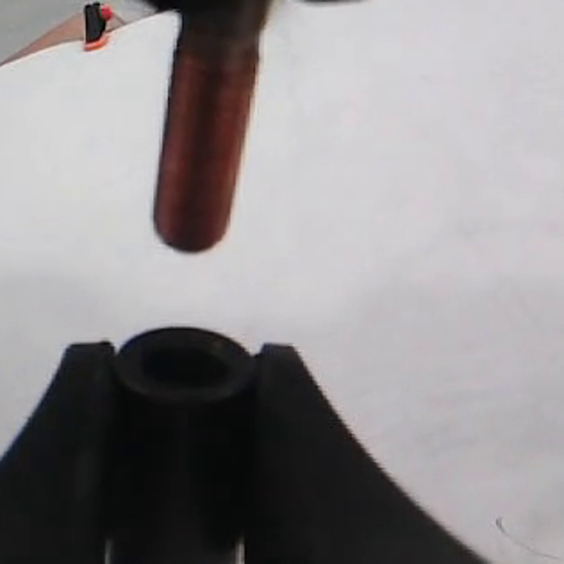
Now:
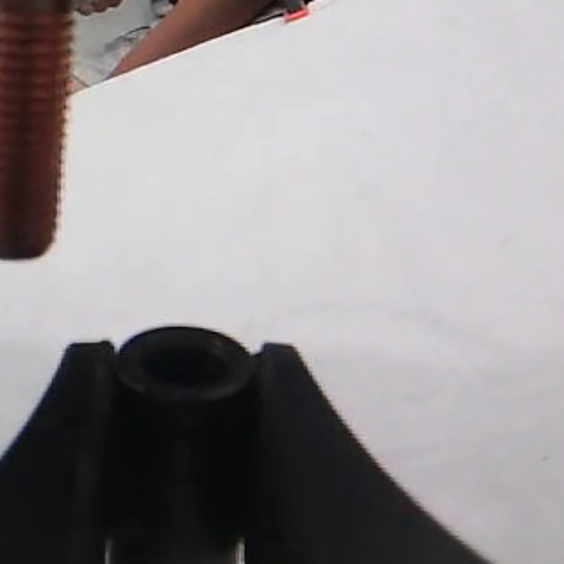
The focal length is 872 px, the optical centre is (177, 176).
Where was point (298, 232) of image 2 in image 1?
[349, 175]
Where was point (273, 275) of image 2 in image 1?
[322, 217]
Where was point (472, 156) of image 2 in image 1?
[536, 102]
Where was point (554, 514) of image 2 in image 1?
out of view
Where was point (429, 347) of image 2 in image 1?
[484, 294]
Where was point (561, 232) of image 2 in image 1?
out of view
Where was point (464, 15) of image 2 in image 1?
out of view
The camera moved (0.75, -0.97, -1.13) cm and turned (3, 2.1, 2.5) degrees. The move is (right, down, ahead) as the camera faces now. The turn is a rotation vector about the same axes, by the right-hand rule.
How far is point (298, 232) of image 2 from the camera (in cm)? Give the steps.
Match in image 1: (349, 175)
Lens distortion: small
Corrected for the turn = (349, 175) rotated by (-3, -2.1, -2.5) degrees = (317, 214)
Parallax in x = 317 - 298 = 19 px
Pixels from centre = 317 - 177 = 140 px
Depth = (focal length × move right - pixels from centre × move ahead) / parallax = (872 × 0.75 - 140 × (-1.13)) / 19 = (654 - (-158.2)) / 19 = 812.2 / 19 = 42.7 cm
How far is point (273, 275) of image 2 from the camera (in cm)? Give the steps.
Match in image 1: (322, 217)
Lens distortion: small
Corrected for the turn = (322, 217) rotated by (-3, -2.1, -2.5) degrees = (292, 257)
Parallax in x = 292 - 273 = 19 px
Pixels from centre = 292 - 177 = 115 px
Depth = (focal length × move right - pixels from centre × move ahead) / parallax = (872 × 0.75 - 115 × (-1.13)) / 19 = (654 - (-129.95)) / 19 = 783.95 / 19 = 41.3 cm
